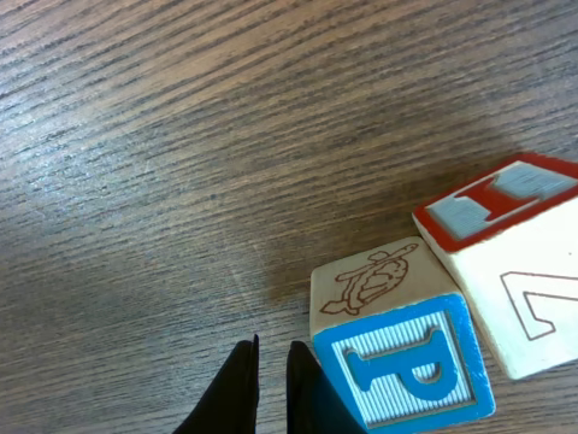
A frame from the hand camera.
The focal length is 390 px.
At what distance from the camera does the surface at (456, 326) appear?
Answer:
That's 7.2cm.
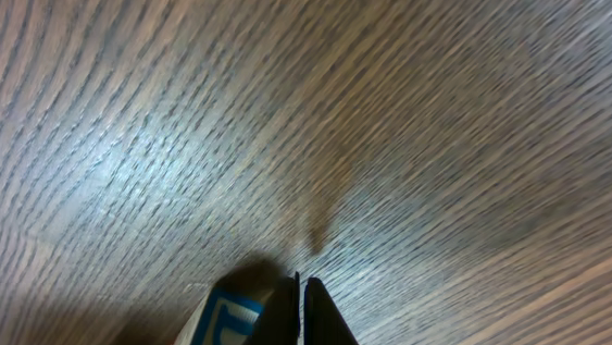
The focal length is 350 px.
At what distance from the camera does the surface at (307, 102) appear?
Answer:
That's 8.1cm.
